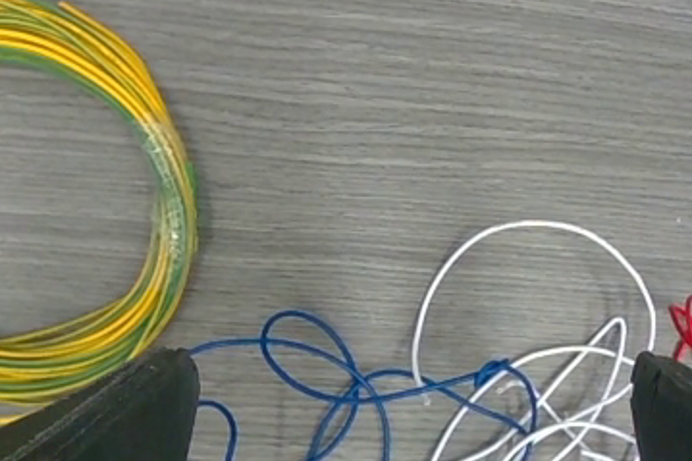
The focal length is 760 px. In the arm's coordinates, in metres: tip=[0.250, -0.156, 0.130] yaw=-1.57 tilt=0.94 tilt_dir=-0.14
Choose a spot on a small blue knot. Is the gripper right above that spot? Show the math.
Small blue knot: pixel (494, 367)
Where the gripper would land: (356, 352)
Offset right in the picture ~ 0.049 m
Offset up in the picture ~ -0.006 m
Picture right, in the arm's axes = (cos(yaw), sin(yaw)) = (cos(-1.57), sin(-1.57)) = (0.001, -1.000)
Picture up, in the arm's axes = (-sin(yaw), cos(yaw)) = (1.000, 0.001)
Move = offset right * picture right + offset up * picture up = 0.049 * (0.001, -1.000) + (-0.006) * (1.000, 0.001) = (-0.006, -0.049) m
New position = tip + move = (0.250, -0.156) + (-0.006, -0.049) = (0.244, -0.205) m
Distance to move = sqrt((-0.006)**2 + (-0.049)**2) = 0.049 m
Lined up (within 0.02 m)? 0.049 >= 0.02, so no
